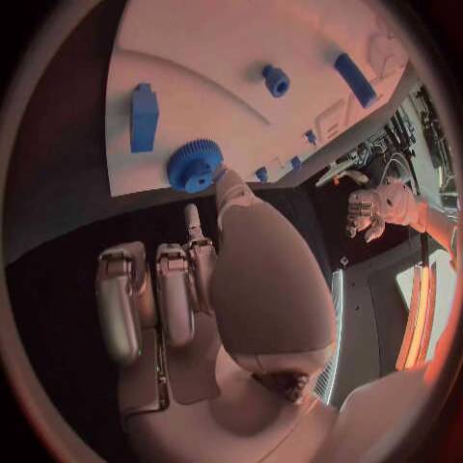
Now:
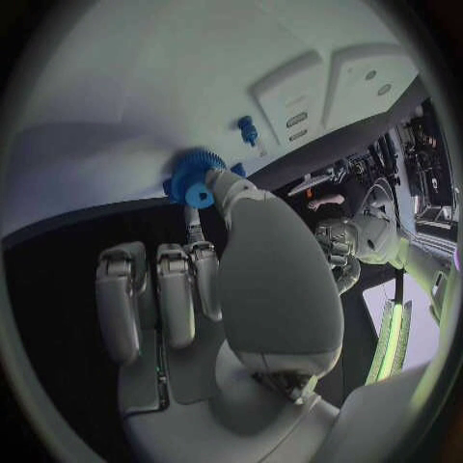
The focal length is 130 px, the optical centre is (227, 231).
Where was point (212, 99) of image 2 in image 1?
[303, 124]
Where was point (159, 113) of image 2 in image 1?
[284, 129]
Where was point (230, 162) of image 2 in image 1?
[293, 155]
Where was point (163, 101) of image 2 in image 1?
[289, 124]
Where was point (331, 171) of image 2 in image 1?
[355, 155]
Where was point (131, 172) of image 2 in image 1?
[252, 158]
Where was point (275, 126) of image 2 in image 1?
[322, 133]
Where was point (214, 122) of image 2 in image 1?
[298, 133]
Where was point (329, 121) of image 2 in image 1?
[349, 122]
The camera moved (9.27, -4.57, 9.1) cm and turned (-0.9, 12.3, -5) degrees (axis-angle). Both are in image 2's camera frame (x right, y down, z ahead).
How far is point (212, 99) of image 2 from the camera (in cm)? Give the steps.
Match in image 1: (303, 124)
Lens distortion: too large to triangulate
Depth ≈ 6.8 cm
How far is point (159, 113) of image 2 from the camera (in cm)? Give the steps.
Match in image 1: (284, 129)
Lens distortion: too large to triangulate
Depth ≈ 6.0 cm
